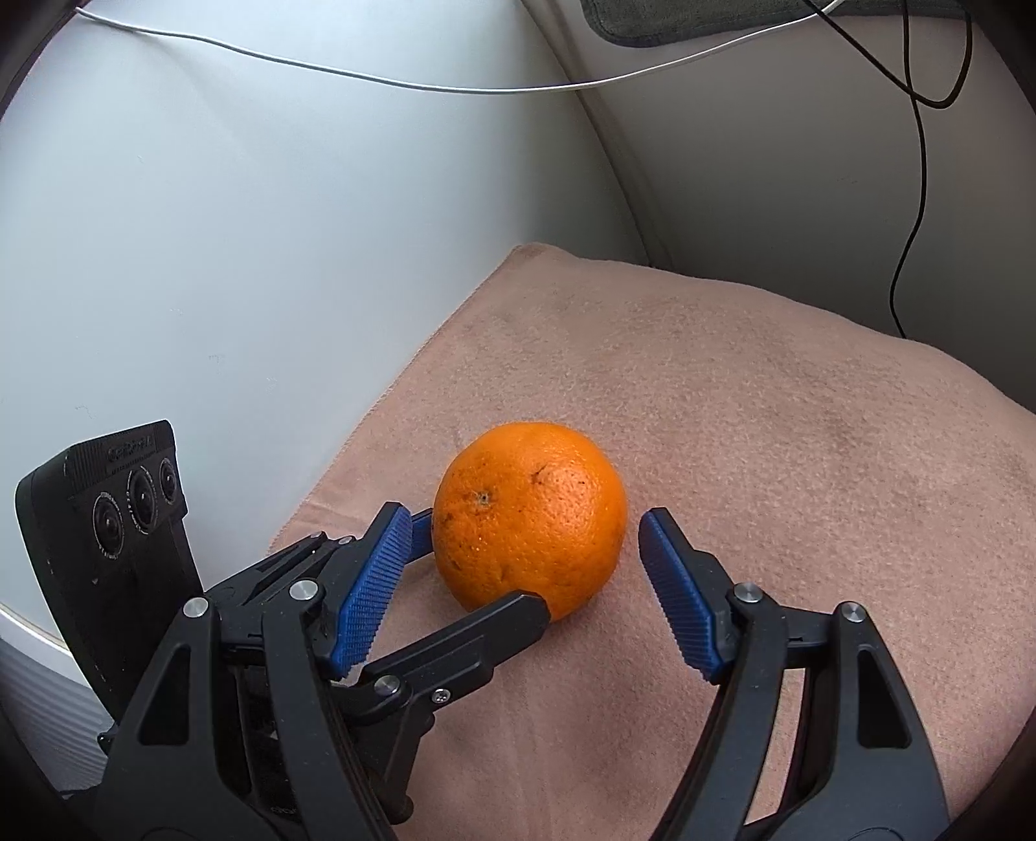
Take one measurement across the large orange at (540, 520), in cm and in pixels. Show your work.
Actual size ≈ 5.8 cm
Edge pixels: (434, 506), (624, 531)
Apparent size = √((624 − 434)² + (531 − 506)²) = 192 px
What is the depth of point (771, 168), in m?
0.197
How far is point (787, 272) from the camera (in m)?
0.257
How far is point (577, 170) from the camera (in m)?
0.272
